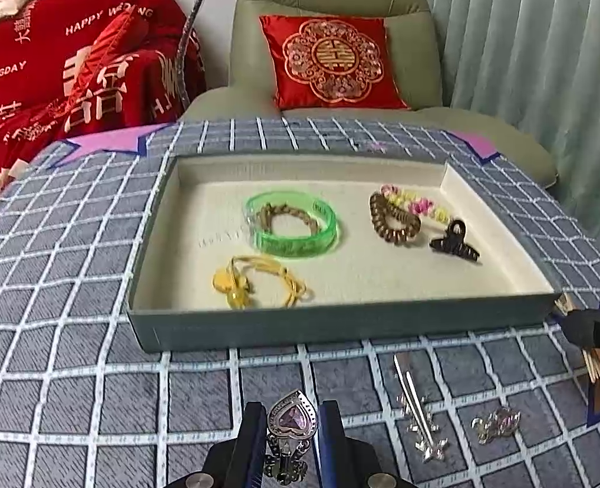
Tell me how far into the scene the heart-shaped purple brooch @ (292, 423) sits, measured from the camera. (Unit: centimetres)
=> 11.2 centimetres
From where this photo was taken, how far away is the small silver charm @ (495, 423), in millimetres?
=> 168 millimetres
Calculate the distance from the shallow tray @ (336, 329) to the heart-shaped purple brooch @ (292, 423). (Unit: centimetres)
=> 9.2 centimetres
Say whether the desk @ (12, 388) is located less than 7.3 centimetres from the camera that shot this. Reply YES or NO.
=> NO
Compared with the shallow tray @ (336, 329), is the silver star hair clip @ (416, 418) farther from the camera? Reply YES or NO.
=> NO
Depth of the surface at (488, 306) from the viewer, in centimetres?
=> 20.8 centimetres
